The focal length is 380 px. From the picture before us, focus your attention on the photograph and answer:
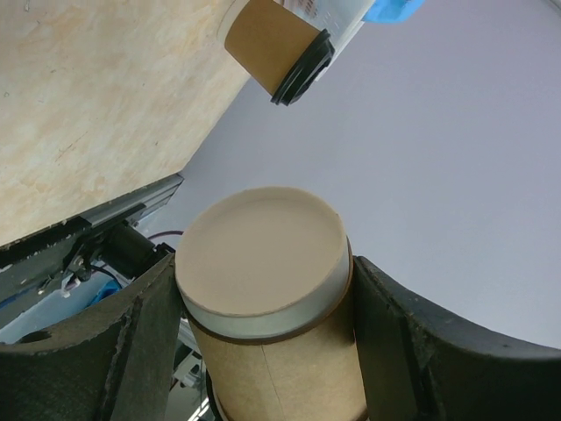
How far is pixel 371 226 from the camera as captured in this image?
834 millimetres

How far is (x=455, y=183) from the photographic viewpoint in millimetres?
802

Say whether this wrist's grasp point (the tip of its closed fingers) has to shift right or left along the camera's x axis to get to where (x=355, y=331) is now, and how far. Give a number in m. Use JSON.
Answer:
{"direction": "right", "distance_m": 0.031}

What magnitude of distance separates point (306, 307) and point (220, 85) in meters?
0.499

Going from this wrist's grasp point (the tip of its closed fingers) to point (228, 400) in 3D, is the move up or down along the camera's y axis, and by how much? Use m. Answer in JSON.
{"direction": "down", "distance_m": 0.053}

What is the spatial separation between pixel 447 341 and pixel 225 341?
0.248 feet

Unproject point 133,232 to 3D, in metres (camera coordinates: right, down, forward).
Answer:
(-0.209, 0.032, 0.529)

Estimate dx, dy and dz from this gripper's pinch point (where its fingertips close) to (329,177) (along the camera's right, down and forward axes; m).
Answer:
(0.108, -0.090, 0.667)

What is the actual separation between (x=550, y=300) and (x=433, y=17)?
65.3 cm

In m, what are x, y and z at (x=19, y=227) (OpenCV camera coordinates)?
(-0.205, 0.013, 0.287)

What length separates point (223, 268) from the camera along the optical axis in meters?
0.128

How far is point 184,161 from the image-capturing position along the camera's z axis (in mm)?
716

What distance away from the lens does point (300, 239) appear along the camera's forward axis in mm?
134

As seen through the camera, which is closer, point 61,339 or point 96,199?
point 61,339

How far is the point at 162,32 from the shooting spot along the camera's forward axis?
278mm

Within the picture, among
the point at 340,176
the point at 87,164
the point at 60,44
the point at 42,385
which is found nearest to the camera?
the point at 42,385

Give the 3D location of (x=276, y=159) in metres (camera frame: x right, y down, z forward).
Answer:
(-0.010, -0.110, 0.815)

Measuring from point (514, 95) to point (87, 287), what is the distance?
0.891m

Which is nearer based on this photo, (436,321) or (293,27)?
(436,321)

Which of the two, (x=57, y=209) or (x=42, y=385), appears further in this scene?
(x=57, y=209)

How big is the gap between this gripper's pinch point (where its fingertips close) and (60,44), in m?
0.153

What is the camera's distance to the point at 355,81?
76.9cm

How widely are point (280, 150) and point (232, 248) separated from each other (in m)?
0.690

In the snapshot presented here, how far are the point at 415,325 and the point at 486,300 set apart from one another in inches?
35.65

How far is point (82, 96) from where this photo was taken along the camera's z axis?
24.1cm

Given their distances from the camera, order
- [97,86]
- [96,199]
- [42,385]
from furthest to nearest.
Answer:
[96,199]
[97,86]
[42,385]

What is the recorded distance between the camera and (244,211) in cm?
14.8
